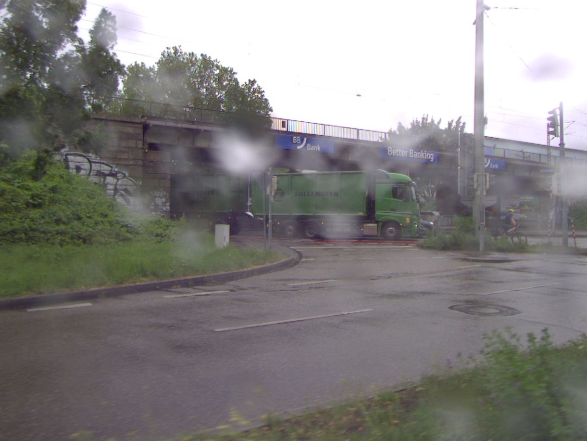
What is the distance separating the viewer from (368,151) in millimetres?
37927

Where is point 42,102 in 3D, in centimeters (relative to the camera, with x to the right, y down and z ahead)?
(-575, -259, 1026)

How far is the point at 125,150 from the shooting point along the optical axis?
25511 mm

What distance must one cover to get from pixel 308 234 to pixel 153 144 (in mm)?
12113

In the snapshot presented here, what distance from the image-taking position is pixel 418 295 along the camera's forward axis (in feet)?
30.3

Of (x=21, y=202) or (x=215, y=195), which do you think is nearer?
(x=21, y=202)

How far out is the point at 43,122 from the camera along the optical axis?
12.3 m

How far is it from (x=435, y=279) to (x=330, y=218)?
686 inches

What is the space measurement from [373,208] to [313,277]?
15.9 m

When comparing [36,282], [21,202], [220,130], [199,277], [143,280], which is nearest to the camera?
[36,282]

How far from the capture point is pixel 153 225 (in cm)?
2004

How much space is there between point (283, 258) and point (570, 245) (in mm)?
12376

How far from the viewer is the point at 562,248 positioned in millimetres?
20469

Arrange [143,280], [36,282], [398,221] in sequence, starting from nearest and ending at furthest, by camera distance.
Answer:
[36,282] → [143,280] → [398,221]

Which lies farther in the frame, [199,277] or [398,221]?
[398,221]

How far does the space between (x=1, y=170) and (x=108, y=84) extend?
319 inches

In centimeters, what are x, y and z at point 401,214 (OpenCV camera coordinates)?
(591, -37, 2681)

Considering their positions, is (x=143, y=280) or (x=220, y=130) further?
(x=220, y=130)

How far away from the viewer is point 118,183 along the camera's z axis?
25310 millimetres

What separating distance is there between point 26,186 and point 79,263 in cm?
901

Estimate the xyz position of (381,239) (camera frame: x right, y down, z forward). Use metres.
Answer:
(4.87, 1.01, 27.01)

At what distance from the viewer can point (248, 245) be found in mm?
14776

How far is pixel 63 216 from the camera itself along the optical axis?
1611 centimetres
